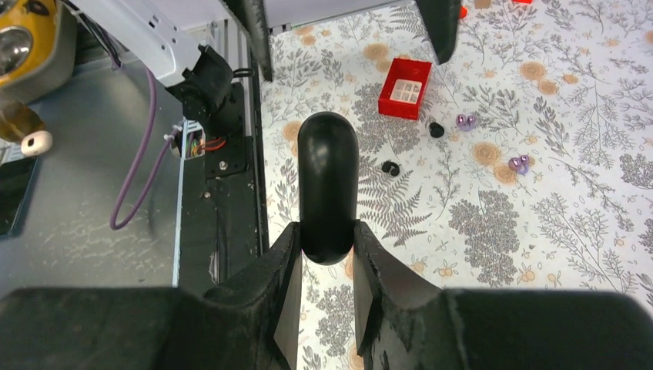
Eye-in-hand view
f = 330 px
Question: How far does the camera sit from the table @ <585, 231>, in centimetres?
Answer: The distance from the camera to the table @ <585, 231> is 41.6 centimetres.

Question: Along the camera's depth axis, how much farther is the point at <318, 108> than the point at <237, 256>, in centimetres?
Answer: Measured from the camera, the point at <318, 108> sits behind the point at <237, 256> by 10.1 centimetres.

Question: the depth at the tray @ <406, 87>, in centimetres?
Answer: The estimated depth of the tray @ <406, 87> from the camera is 56.4 centimetres.

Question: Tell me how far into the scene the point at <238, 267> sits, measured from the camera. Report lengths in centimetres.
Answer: The point at <238, 267> is at a depth of 46.8 centimetres.

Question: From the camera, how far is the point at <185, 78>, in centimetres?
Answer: The z-distance from the camera to the point at <185, 78> is 44.3 centimetres.

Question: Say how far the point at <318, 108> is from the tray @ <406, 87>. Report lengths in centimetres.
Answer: The direct distance between the point at <318, 108> and the tray @ <406, 87> works out to 15.3 centimetres.

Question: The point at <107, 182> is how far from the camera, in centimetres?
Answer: The photo places the point at <107, 182> at a depth of 57.8 centimetres.

